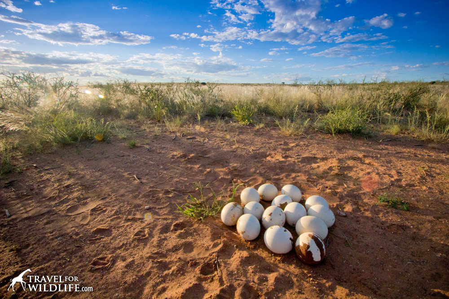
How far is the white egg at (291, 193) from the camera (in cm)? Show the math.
Endpoints: (282, 187), (301, 199)
Physical size ~ 29.0 cm
Apparent size = sqrt((301 - 282)**2 + (199 - 187)**2) = 22 px
Focal length ~ 210 px
Distance from the camera = focal length * physical size / apparent size = 210 * 29.0 / 22 = 276.8 cm
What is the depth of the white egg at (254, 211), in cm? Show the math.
Endpoints: (244, 205), (263, 213)
Physical size ~ 22.9 cm
Apparent size = sqrt((263 - 244)**2 + (213 - 205)**2) = 21 px
Distance from the camera = focal length * physical size / apparent size = 210 * 22.9 / 21 = 229.0 cm
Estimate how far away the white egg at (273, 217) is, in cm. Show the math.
Endpoints: (261, 217), (285, 217)
Physical size ~ 26.0 cm
Apparent size = 285 - 261 = 24 px
Distance from the camera = focal length * physical size / apparent size = 210 * 26.0 / 24 = 227.5 cm
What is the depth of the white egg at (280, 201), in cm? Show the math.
Endpoints: (271, 205), (292, 201)
Physical size ~ 25.8 cm
Apparent size = sqrt((292 - 271)**2 + (205 - 201)**2) = 21 px
Distance from the camera = focal length * physical size / apparent size = 210 * 25.8 / 21 = 258.0 cm
